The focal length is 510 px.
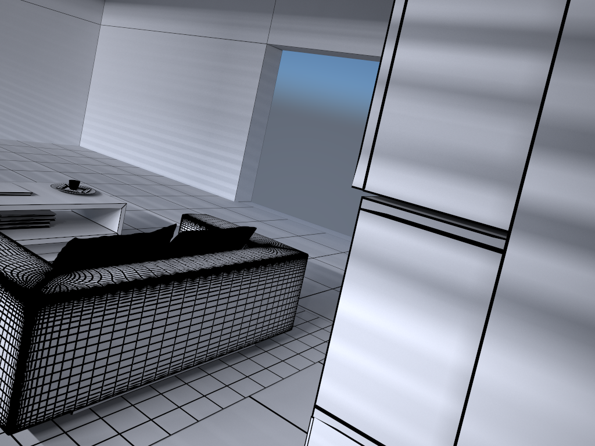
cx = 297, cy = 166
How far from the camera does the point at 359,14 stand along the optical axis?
618 cm

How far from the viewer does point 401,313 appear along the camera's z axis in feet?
2.75

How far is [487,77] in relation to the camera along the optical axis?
779mm

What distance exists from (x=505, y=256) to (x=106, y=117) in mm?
9157

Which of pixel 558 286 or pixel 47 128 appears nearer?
pixel 558 286

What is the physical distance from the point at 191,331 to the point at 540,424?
1.97m

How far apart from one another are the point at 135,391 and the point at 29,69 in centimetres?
758

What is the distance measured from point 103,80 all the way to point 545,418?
9442 mm

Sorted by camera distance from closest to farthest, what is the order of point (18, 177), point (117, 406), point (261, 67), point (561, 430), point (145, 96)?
1. point (561, 430)
2. point (117, 406)
3. point (18, 177)
4. point (261, 67)
5. point (145, 96)

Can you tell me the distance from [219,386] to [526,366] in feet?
6.91

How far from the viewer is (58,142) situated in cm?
903

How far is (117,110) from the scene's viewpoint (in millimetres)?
8781

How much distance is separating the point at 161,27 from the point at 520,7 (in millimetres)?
8144

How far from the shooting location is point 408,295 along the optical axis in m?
0.83

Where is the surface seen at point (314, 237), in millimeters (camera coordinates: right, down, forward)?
(201, 835, 6009)

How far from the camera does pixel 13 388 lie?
5.55ft

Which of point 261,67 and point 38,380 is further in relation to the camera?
point 261,67

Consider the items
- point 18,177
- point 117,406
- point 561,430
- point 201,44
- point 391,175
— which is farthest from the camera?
point 201,44

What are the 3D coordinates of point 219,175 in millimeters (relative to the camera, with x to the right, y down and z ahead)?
(-1114, 138, 7353)

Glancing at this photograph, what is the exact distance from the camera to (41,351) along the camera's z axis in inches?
67.8

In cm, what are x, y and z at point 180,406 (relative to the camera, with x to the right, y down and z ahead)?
(-50, 103, 218)

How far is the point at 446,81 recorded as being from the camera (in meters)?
0.82

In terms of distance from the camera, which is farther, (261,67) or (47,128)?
(47,128)
